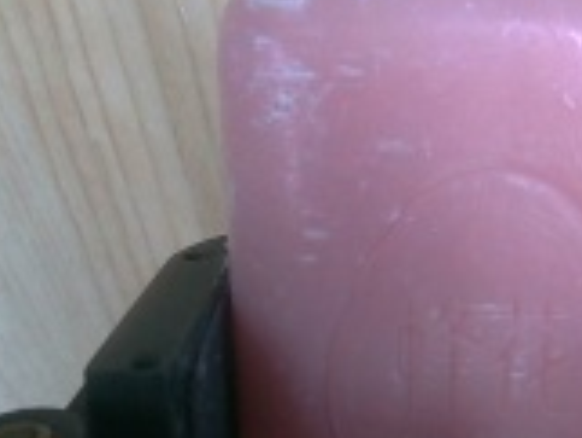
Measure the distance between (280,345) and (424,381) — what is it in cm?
1.3

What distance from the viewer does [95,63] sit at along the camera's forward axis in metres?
0.162

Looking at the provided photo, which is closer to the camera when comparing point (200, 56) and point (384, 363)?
point (384, 363)

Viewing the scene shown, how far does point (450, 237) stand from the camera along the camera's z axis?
62mm

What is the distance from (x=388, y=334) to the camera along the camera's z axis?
65 mm

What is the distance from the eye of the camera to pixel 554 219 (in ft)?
0.196

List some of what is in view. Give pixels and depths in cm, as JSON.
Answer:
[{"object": "pink soap bar", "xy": [489, 313], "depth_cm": 6.2}]

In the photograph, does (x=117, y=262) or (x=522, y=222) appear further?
(x=117, y=262)

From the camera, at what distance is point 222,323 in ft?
0.243

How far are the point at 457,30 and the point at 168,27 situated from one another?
0.109 meters

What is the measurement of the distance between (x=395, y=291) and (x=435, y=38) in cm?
2.0

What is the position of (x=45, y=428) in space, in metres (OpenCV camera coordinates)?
(-0.020, 0.018, 0.068)

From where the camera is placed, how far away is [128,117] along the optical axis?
6.41 inches

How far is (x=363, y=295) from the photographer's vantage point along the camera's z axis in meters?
0.065

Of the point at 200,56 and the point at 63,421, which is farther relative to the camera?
the point at 200,56

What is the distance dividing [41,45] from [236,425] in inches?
4.31

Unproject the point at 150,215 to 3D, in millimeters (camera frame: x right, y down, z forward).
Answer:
(-27, 0, 165)

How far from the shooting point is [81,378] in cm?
16.9
